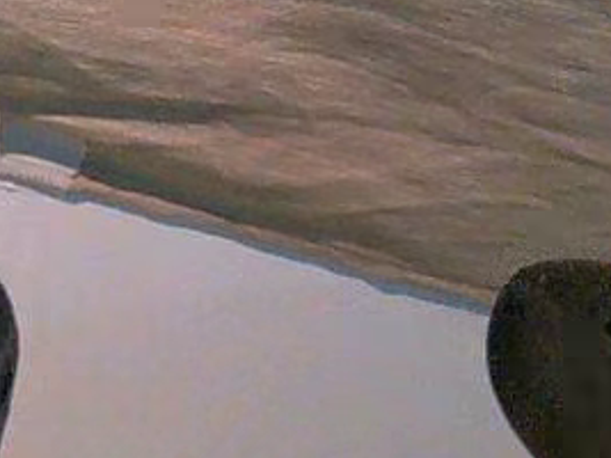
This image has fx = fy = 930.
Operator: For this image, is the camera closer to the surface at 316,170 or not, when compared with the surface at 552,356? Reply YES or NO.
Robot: NO
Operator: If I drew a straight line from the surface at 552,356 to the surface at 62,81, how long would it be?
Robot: 13.2 inches
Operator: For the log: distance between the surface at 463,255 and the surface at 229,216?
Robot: 4.1 inches
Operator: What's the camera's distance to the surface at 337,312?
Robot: 17.6 inches
